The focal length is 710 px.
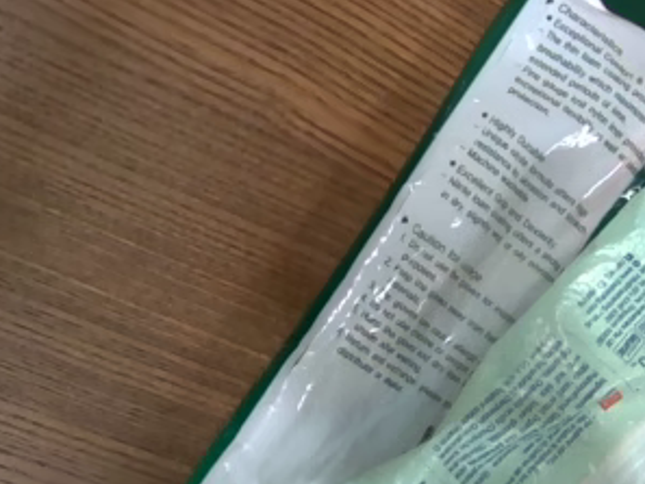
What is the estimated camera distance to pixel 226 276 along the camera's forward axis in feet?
0.618

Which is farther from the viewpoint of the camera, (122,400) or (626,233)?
(122,400)

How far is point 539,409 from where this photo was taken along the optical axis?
159 millimetres

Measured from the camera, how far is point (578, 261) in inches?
6.38

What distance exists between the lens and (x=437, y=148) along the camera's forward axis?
0.180 meters

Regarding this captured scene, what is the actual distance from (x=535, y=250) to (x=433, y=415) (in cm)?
5.0

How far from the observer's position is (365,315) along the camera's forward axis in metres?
0.176

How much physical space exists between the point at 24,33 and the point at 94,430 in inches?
4.09

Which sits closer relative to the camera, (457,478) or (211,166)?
(457,478)

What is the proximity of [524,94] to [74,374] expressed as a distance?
0.137 metres

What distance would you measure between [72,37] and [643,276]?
0.150m

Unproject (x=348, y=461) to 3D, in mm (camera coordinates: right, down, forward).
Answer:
(7, 56, 178)

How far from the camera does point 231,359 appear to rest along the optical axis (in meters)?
0.189

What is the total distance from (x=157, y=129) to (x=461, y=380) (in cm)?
10.3

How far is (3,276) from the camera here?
0.180 meters

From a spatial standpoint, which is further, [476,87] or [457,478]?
[476,87]

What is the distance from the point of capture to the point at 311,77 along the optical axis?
191 mm

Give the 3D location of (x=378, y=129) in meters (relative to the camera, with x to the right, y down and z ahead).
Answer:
(0.015, -0.030, 0.193)

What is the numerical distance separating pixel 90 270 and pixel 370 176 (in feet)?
0.257

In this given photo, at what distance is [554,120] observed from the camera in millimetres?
183

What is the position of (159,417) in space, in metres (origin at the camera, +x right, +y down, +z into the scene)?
(-0.044, 0.047, 0.186)
